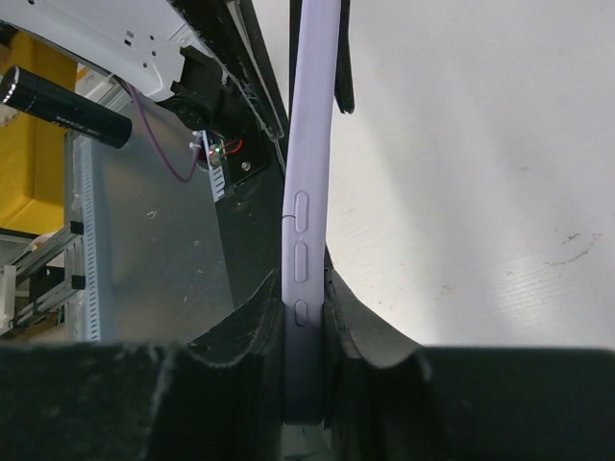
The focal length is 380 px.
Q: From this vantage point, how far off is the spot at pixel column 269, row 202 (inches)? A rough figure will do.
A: about 21 in
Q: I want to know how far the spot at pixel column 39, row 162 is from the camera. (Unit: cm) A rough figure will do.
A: about 205 cm
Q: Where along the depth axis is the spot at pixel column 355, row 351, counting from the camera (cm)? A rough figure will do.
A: about 7 cm
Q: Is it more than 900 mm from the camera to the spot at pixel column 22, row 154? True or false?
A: true
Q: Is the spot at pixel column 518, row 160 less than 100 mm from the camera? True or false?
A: false
